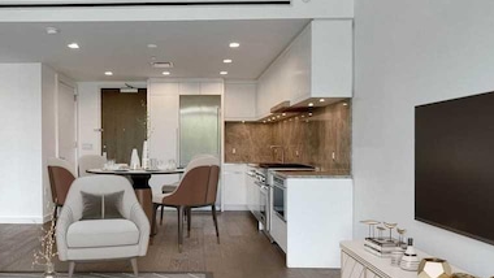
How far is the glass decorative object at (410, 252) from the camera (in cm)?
302.5
